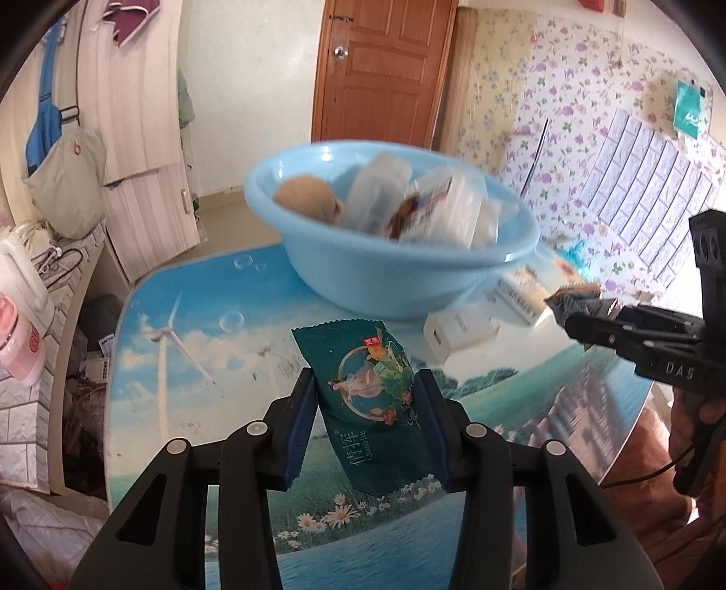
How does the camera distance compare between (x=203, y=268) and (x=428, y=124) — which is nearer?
(x=203, y=268)

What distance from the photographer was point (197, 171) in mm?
1214

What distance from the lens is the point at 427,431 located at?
8.7 centimetres

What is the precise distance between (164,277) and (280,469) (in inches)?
10.79

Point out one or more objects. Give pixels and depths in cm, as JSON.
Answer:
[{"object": "light blue basin", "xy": [399, 277], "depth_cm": 17.1}, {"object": "wooden door", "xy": [386, 73], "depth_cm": 121.5}, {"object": "white charger", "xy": [458, 334], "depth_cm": 19.4}, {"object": "dark green snack packet", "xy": [372, 400], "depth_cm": 10.6}]

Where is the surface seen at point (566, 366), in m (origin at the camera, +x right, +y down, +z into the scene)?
(0.193, 0.059, 0.211)

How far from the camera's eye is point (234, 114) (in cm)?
108.0

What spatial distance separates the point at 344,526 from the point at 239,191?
1695mm

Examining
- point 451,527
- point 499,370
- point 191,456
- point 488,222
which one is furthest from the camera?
point 499,370

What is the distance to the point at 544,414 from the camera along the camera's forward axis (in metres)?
0.17

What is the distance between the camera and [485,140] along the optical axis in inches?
57.29

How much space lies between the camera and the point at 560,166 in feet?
3.56

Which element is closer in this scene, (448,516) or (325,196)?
(448,516)

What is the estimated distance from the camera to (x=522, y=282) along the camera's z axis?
0.26 m

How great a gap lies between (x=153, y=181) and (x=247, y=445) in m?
0.99

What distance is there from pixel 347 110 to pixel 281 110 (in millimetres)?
386

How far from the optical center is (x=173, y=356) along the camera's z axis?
7.12 inches

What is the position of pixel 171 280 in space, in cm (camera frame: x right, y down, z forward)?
(-20.2, -2.5, 24.2)
